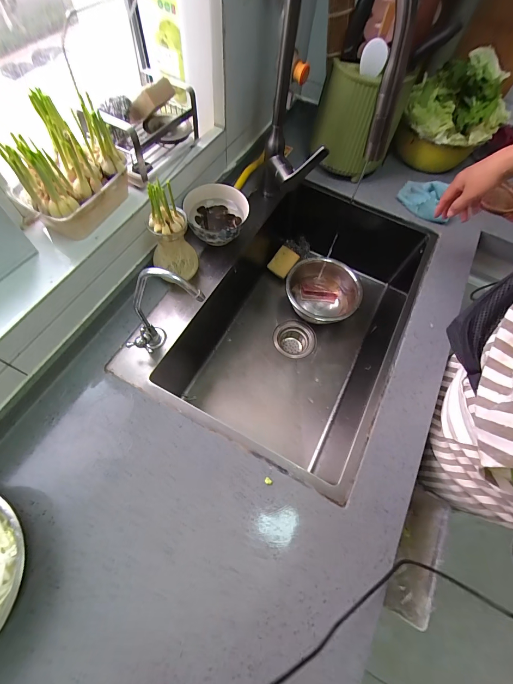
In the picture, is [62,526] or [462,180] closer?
[62,526]

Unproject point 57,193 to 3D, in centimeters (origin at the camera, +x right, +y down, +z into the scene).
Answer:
(-26.5, -19.7, 40.4)

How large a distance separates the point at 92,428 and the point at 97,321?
184 millimetres

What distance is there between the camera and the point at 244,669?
0.363 m

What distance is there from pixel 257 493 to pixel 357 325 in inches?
19.37

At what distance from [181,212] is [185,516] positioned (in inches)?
18.40

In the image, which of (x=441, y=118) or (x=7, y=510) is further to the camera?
(x=441, y=118)

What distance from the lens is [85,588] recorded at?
1.267ft

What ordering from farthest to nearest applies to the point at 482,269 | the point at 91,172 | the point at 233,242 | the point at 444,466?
the point at 482,269
the point at 233,242
the point at 444,466
the point at 91,172

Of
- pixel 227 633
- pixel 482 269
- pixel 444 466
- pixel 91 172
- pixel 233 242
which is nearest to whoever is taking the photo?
pixel 227 633

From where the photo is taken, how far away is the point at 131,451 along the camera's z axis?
46.2 cm

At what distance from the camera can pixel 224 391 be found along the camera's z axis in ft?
2.265

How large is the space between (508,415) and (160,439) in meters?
0.430

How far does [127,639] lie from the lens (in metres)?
0.369

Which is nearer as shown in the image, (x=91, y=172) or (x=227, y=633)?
(x=227, y=633)

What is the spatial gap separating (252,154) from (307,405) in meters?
0.629

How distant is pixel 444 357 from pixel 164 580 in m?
0.568

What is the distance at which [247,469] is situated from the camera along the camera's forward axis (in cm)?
46.4

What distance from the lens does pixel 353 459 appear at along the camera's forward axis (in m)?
0.478

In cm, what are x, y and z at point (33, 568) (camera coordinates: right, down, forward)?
(-28.6, 29.0, 38.9)

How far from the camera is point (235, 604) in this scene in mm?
391

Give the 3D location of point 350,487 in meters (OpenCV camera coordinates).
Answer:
(0.143, 0.220, 0.458)

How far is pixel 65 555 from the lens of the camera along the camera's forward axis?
399mm
